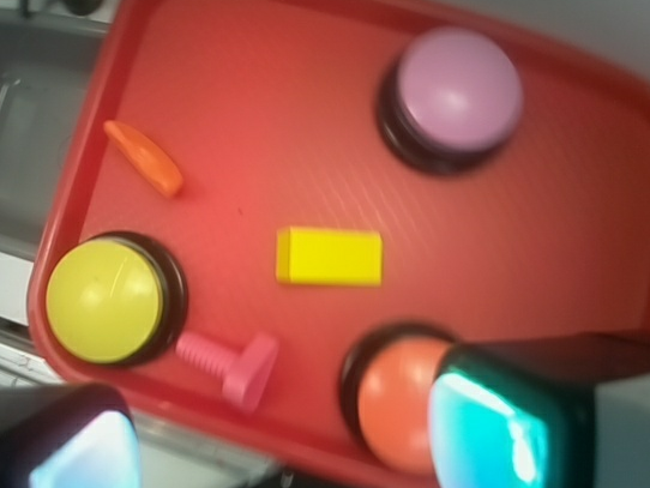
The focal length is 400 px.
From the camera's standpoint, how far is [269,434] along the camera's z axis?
0.789 ft

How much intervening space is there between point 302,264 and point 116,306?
11.4cm

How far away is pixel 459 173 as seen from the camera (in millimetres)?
273

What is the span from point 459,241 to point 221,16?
228 mm

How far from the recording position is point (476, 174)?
0.276 meters

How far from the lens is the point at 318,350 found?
0.842 ft

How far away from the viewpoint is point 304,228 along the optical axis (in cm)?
26.4

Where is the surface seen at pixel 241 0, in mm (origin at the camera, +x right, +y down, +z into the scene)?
(-58, -173, 277)

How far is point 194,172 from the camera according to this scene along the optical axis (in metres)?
0.262

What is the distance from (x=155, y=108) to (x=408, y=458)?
276 millimetres

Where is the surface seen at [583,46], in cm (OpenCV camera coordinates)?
(18.7, -14.3, 28.7)

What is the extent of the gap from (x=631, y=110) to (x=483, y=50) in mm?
133

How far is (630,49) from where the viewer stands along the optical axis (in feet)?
0.961

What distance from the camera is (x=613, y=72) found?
281 millimetres

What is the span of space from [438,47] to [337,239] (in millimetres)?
133

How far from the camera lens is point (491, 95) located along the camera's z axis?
0.813ft

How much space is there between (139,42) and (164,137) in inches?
2.85

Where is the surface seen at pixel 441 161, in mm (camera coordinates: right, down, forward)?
(75, -53, 264)
